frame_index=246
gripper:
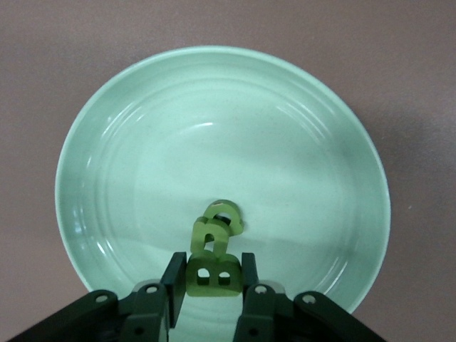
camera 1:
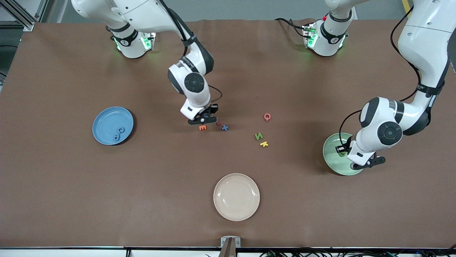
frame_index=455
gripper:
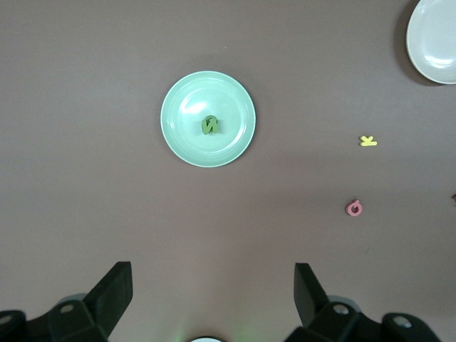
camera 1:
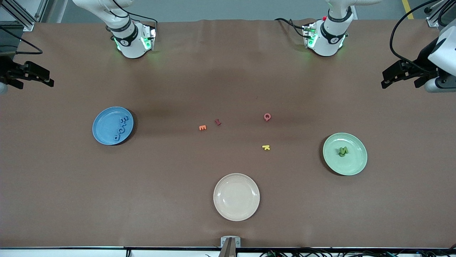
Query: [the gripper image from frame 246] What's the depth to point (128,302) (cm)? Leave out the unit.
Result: 11.5
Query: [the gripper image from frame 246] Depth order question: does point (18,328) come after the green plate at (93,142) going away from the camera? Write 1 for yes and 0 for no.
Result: 1
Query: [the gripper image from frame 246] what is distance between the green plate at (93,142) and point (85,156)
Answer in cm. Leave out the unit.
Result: 1.1
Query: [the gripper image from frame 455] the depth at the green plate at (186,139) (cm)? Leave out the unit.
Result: 60.9
